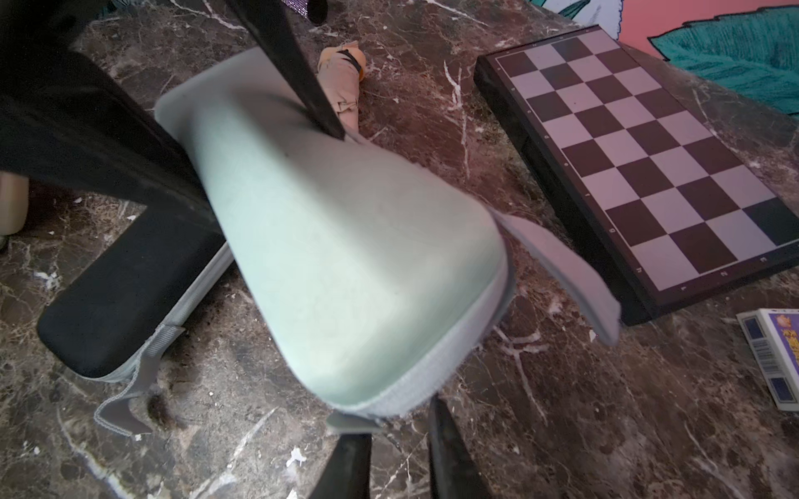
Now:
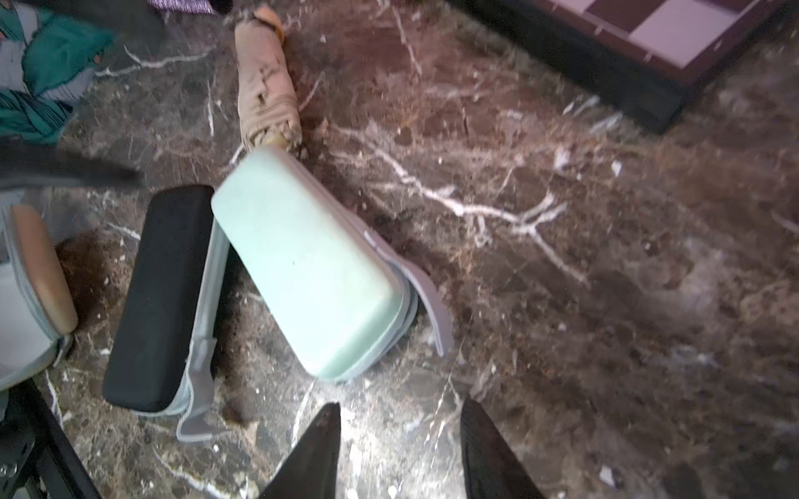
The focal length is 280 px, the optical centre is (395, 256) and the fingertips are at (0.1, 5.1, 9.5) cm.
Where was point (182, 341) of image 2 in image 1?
[152, 321]
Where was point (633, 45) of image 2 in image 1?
[633, 256]
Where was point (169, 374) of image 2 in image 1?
[122, 346]
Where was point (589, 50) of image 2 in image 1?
[600, 238]
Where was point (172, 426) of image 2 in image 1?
[93, 392]
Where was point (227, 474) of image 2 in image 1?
[140, 471]
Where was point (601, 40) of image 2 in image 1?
[612, 238]
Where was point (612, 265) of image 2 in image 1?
[568, 413]
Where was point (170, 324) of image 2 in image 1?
[151, 297]
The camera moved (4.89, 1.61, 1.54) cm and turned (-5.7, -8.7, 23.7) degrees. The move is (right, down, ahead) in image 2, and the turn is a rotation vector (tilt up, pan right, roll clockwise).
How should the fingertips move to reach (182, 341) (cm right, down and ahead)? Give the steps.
In image 1: (152, 321)
Lens distortion: small
Without the rotation = (152, 321) rotated by (5.7, 8.7, -23.7) degrees = (257, 360)
Parallax in x = 257 - 182 = 75 px
Pixels from centre = 257 - 395 = -138 px
Depth = (focal length · move right - pixels from centre · move ahead) / parallax = (280 · 4.89 - (-138) · 1.54) / 75 = (1369.2 - (-212.52)) / 75 = 1581.72 / 75 = 21.1 cm
Right of the camera ≈ -16.1 cm
Down from the camera ≈ 6.0 cm
From the fingertips = (right, down, depth) - fingertips = (-16.1, 6.0, 21.1) - (0.1, 5.1, 9.5) = (-16.2, 0.9, 11.6) cm
Between the fingers? no
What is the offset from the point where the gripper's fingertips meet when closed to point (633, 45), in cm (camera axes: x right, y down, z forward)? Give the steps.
In image 1: (633, 256)
Lens distortion: small
Without the rotation = (633, 256) rotated by (5.7, 8.7, -23.7) degrees = (693, 103)
Parallax in x = 693 - 633 = 60 px
Pixels from centre = 693 - 395 = 298 px
Depth = (focal length · move right - pixels from centre · move ahead) / parallax = (280 · 4.89 - 298 · 1.54) / 60 = (1369.2 - 458.92) / 60 = 910.28 / 60 = 15.2 cm
Right of the camera ≈ 13.0 cm
Down from the camera ≈ -10.7 cm
From the fingertips = (right, down, depth) - fingertips = (13.0, -10.7, 15.2) - (0.1, 5.1, 9.5) = (12.9, -15.8, 5.7) cm
Between the fingers? no
